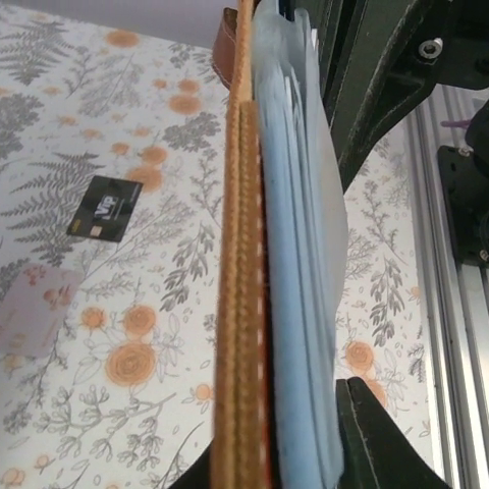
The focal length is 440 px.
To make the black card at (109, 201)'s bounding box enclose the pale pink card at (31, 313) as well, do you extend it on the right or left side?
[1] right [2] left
2
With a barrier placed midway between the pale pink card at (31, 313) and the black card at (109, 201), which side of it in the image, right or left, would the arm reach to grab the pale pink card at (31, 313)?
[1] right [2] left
2
